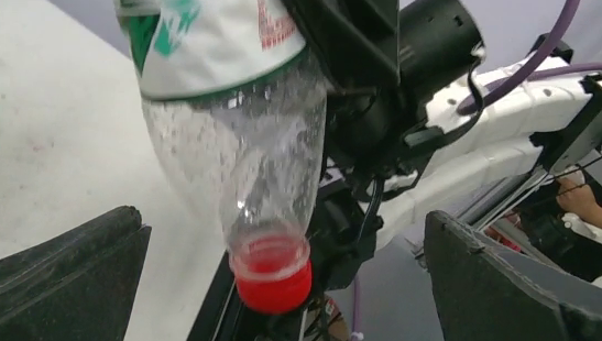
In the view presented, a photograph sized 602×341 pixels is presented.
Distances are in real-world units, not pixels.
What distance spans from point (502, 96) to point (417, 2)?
13.9 cm

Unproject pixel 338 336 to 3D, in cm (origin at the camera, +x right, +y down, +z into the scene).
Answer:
(4.2, 18.8, 54.4)

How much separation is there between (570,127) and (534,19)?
13.07 inches

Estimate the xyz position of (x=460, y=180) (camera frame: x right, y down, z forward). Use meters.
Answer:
(0.150, 0.010, 0.449)

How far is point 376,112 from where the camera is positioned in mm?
293

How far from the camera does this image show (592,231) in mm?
1234

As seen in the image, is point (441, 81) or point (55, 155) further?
point (55, 155)

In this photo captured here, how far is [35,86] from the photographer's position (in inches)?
20.61

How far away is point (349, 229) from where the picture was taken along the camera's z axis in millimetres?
427

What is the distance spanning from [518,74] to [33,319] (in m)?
0.390

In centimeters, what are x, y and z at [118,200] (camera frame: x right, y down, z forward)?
(-18.6, 3.1, 48.3)

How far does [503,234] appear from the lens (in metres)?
1.286

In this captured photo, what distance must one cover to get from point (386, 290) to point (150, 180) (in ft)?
1.190

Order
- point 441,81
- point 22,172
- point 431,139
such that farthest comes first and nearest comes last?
1. point 22,172
2. point 431,139
3. point 441,81

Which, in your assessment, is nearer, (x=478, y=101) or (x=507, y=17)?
(x=478, y=101)

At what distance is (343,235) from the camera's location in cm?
42.7

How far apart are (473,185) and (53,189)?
15.72 inches

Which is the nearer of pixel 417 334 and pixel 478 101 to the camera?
pixel 478 101

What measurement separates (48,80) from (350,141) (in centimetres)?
41.3

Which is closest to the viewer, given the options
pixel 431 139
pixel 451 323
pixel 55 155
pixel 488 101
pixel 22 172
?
pixel 451 323

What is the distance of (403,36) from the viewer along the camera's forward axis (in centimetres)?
27.6

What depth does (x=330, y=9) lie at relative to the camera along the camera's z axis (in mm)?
149

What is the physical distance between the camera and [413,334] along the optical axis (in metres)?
0.647
